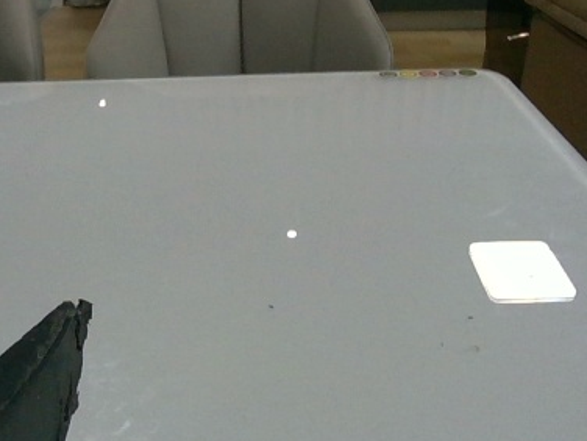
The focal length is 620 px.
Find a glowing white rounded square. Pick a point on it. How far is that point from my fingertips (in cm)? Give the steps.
Where the fingertips would meet: at (311, 307), depth ≈ 10.0 cm
Glowing white rounded square: at (517, 269), depth ≈ 52.1 cm
Ahead = object depth - fingertip depth = 52.1 - 10.0 = 42.1 cm
Right of the fingertips ≈ 20.6 cm
Down from the fingertips ≈ 6.4 cm
Total distance = √(ahead² + right² + down²) = √(42.1² + 20.6² + 6.4²) = 47.3 cm
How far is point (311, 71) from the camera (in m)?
1.001
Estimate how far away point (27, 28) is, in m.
0.969
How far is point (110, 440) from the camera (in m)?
0.382
